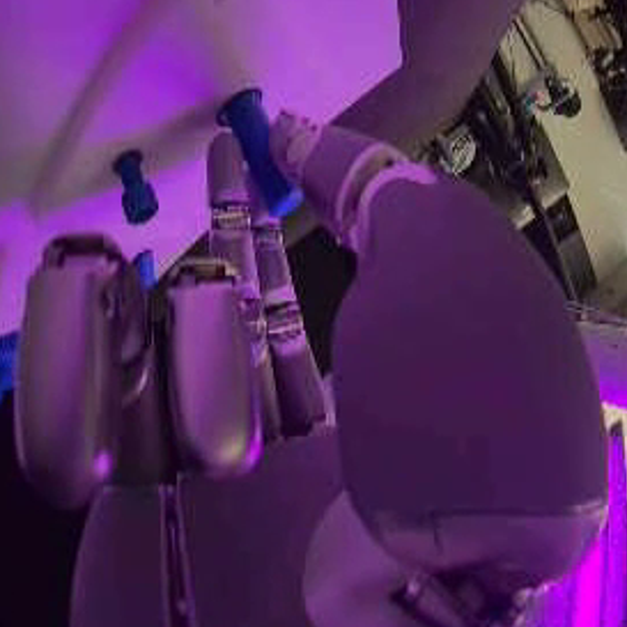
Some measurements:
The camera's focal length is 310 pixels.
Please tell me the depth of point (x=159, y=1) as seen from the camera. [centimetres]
The camera is 5.8 cm from point (x=159, y=1).
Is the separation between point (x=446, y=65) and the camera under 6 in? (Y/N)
N
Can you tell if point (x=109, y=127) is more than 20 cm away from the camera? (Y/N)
N
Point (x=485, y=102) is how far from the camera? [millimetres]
The depth is 453 mm.
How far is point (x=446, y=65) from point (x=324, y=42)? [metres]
Estimated: 0.183 m.
